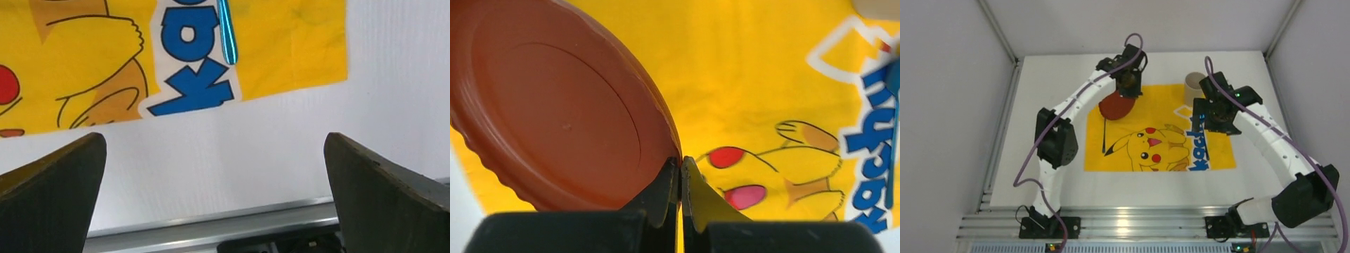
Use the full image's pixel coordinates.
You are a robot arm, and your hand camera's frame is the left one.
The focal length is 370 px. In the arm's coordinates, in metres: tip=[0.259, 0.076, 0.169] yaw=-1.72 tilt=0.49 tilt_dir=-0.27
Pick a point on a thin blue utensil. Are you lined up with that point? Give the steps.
Thin blue utensil: at (225, 19)
Spot straight below the gripper: (203, 39)
Error right in the image ≈ 0.017 m
Error up in the image ≈ 0.017 m
Image right, in the arm's axes = (cos(yaw), sin(yaw)) = (cos(-1.72), sin(-1.72)) = (-0.149, -0.989)
Image up, in the arm's axes = (-sin(yaw), cos(yaw)) = (0.989, -0.149)
Move = error right · image right + error up · image up = 0.017 · (-0.149, -0.989) + 0.017 · (0.989, -0.149) = (0.014, -0.019) m
New position = tip + move = (0.259, 0.076) + (0.014, -0.019) = (0.273, 0.057) m
Length of the move = √(0.014² + (-0.019)²) = 0.024 m
Lined up (within 0.02 m)? 0.024 ≥ 0.02, so no
